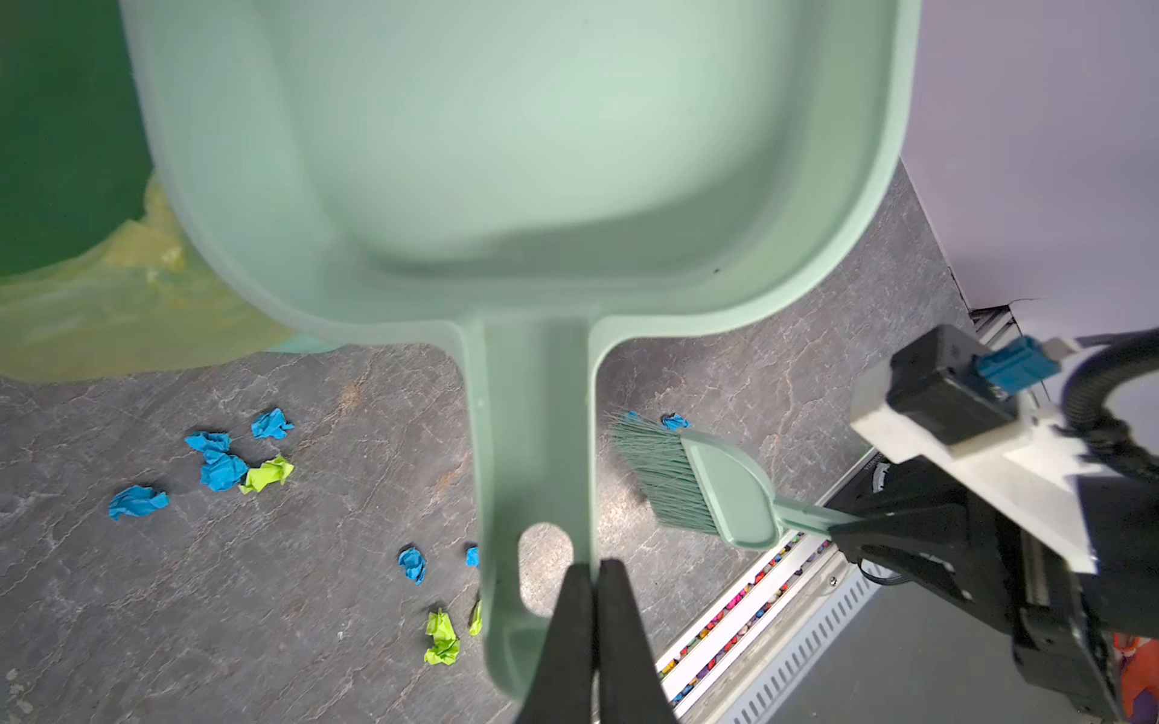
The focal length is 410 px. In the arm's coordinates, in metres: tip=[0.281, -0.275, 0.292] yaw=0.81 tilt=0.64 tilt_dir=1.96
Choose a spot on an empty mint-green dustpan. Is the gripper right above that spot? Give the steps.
Empty mint-green dustpan: pixel (533, 157)
Spot straight below the gripper: (489, 455)
Offset right in the picture ≈ -0.013 m (measured parallel to the ground, though from here the point appears right of the landing spot)
Offset up in the picture ≈ 0.091 m
Picture right, in the arm's axes = (cos(yaw), sin(yaw)) = (cos(0.81), sin(0.81)) = (0.689, 0.724)
Picture up, in the arm's axes = (-sin(yaw), cos(yaw)) = (-0.724, 0.689)
Move = offset right · picture right + offset up · picture up = -0.013 · (0.689, 0.724) + 0.091 · (-0.724, 0.689) = (-0.075, 0.053) m
Goal = tip + move = (0.281, -0.275) + (-0.075, 0.053) = (0.206, -0.222) m
Distance to move = √((-0.075)² + 0.053²) = 0.092 m
Lined up (within 0.02 m)? 0.092 ≥ 0.02, so no
